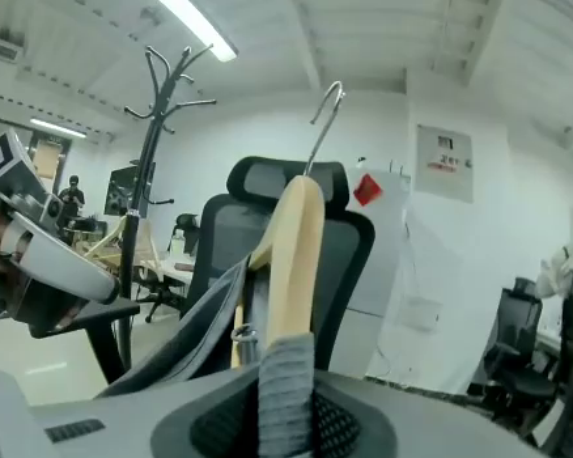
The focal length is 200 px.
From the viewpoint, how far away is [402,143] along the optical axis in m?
1.53

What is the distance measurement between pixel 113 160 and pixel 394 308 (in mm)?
5179

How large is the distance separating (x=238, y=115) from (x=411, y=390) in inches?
123.88

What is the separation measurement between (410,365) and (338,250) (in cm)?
128.3

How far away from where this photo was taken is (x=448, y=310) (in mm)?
1076

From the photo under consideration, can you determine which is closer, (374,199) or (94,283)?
(94,283)

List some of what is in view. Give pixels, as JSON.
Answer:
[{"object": "garment", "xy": [283, 436]}, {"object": "black coat rack", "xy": [168, 75]}]

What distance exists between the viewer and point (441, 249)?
1177mm

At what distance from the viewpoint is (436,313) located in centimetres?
110.1

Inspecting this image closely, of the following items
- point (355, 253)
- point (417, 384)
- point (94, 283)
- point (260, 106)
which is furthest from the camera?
point (260, 106)

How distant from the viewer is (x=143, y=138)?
287.9cm

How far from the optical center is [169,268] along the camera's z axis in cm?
77.6

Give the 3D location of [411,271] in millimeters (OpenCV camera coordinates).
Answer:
(868, 267, 1220)

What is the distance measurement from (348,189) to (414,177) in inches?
46.38

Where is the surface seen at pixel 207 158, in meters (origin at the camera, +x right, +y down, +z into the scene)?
(-0.931, -0.860, 2.255)

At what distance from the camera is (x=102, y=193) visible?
3.20m

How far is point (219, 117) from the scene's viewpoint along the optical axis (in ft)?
7.62

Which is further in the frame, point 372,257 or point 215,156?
point 215,156
